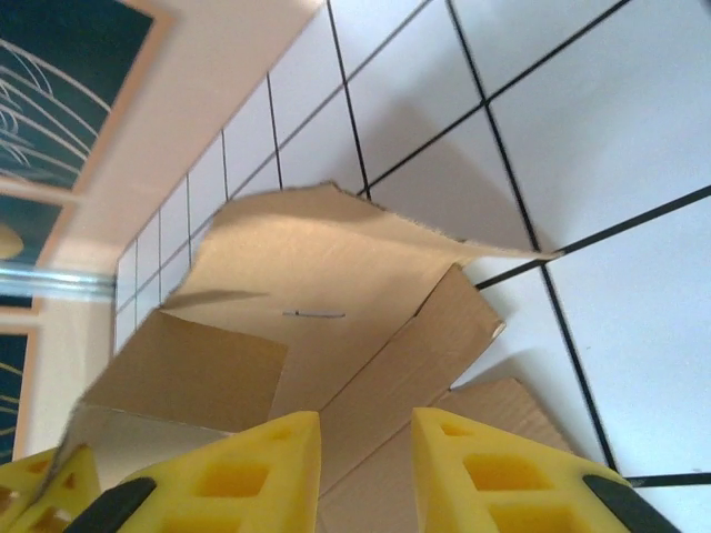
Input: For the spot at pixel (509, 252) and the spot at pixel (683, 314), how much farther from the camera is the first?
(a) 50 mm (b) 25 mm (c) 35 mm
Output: (a)
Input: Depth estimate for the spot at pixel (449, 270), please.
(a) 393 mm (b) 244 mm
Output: (b)
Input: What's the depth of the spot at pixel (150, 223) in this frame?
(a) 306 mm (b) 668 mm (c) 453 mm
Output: (b)
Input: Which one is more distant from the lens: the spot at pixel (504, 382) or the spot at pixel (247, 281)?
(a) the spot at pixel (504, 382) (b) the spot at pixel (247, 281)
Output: (a)
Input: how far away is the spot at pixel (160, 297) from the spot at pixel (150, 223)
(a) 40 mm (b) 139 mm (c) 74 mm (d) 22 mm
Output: (b)
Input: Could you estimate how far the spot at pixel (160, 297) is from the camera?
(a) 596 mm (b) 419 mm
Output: (a)
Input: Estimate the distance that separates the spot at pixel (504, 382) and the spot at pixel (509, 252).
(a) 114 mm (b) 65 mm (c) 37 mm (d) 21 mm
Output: (b)
